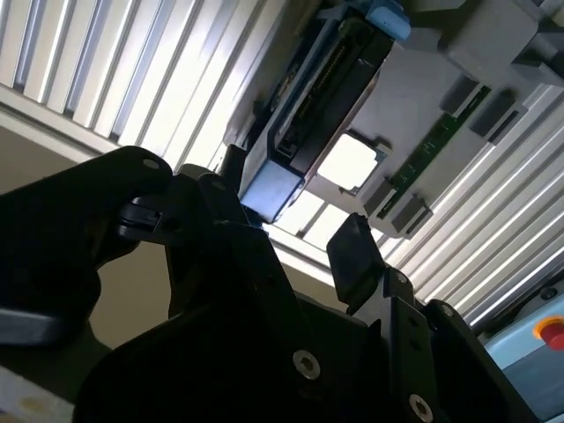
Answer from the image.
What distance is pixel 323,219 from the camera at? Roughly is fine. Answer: 35 cm
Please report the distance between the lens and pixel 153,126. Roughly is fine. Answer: 31 cm
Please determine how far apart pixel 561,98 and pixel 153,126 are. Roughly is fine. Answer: 35 cm
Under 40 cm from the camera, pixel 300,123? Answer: yes
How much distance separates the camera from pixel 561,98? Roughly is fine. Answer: 29 cm
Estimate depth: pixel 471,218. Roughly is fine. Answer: 35 cm
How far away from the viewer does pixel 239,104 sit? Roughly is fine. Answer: 29 cm
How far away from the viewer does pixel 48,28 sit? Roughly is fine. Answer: 27 cm
